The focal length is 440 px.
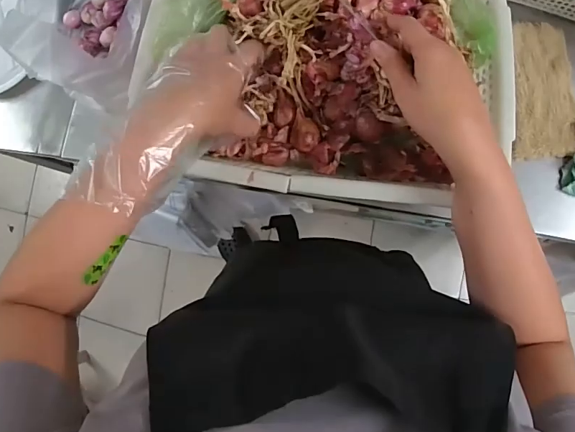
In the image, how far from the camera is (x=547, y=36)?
1.415 ft

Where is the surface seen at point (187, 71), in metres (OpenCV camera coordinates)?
(-0.079, -0.116, 0.333)

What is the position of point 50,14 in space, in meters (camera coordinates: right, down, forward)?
(-0.295, -0.253, 0.453)

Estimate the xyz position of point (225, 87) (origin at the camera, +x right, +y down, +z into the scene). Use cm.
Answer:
(-4.9, -10.4, 34.4)

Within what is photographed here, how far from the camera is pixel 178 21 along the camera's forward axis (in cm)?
36.6

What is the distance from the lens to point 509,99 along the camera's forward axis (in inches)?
13.73

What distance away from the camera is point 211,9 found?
41.0 centimetres

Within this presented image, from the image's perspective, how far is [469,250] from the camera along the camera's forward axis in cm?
32.2

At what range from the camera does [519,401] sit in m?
0.241

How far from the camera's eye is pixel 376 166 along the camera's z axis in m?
0.387

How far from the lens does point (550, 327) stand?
317 mm

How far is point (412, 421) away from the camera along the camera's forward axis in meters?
0.217
